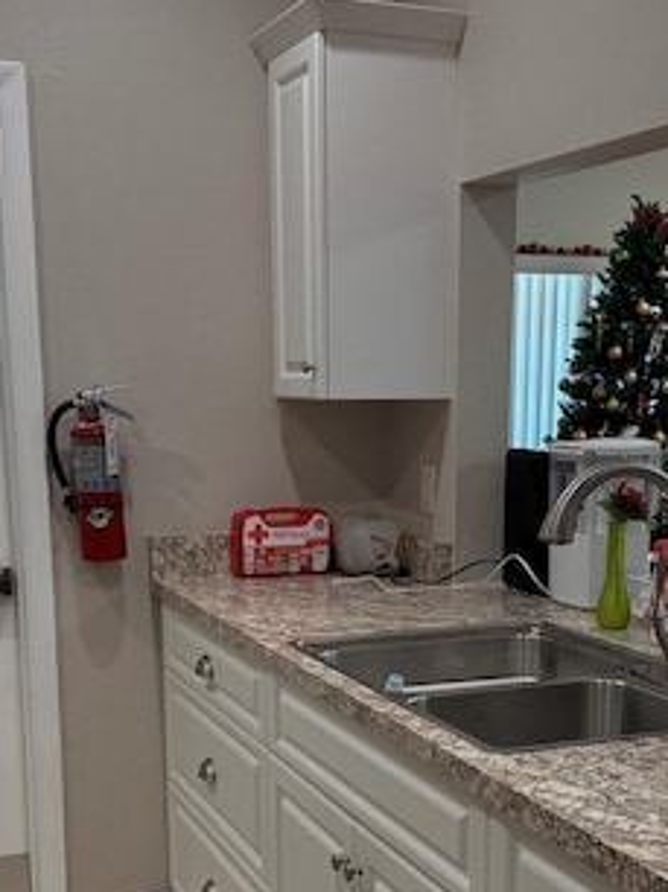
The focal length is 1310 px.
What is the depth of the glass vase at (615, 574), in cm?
258.0
